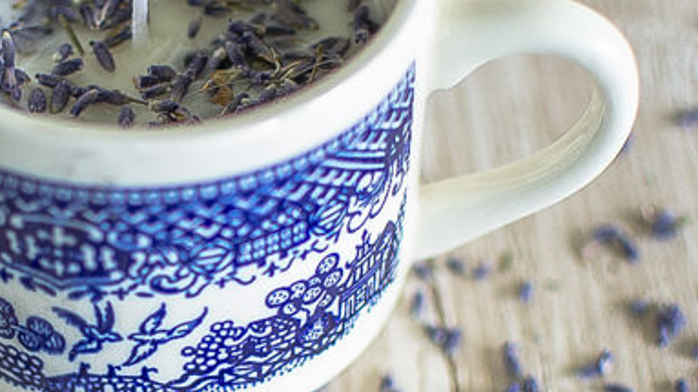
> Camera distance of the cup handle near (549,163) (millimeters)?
380 mm
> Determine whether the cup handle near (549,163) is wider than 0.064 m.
nope
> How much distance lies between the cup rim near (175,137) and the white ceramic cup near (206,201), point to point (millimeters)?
11 mm
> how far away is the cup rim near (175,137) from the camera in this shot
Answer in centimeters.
33.0 cm
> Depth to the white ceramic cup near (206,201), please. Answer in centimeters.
33.5 cm
